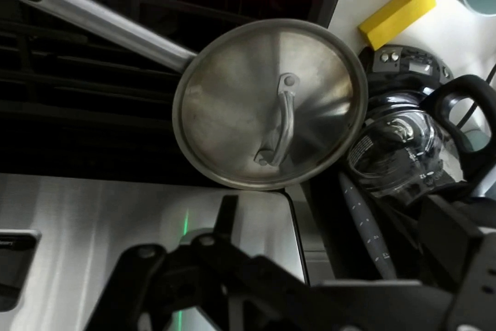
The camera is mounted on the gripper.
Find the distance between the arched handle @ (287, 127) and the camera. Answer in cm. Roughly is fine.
It's roughly 30cm from the lens.
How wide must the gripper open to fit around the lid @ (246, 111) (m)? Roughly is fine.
0.19m
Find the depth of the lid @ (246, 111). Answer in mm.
About 316mm from the camera.
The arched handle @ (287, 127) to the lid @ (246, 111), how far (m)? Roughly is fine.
They're about 0.04m apart.
